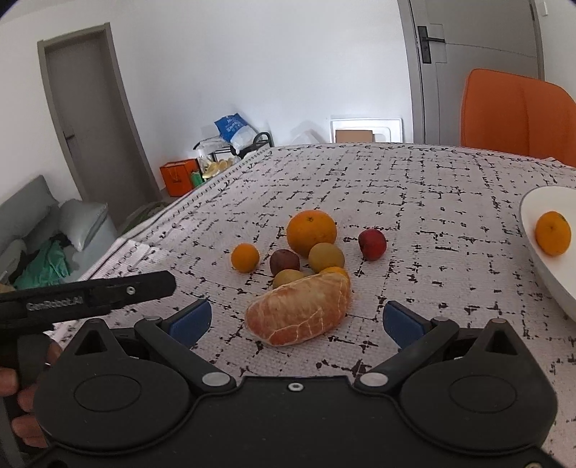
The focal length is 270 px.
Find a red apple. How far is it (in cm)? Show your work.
Pixel: (372, 244)
Edges: (367, 228), (378, 258)
Span in pixels = √((378 − 367)² + (258 − 228)²) = 32 px
Physical span ≈ 2.6 cm
Depth = focal length × physical span ÷ span in pixels = 270 × 2.6 ÷ 32 = 21.9 cm
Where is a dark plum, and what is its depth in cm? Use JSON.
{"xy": [284, 261], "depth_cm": 20.8}
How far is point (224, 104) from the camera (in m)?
1.871
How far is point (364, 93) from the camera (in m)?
1.443
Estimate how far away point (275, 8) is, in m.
1.270
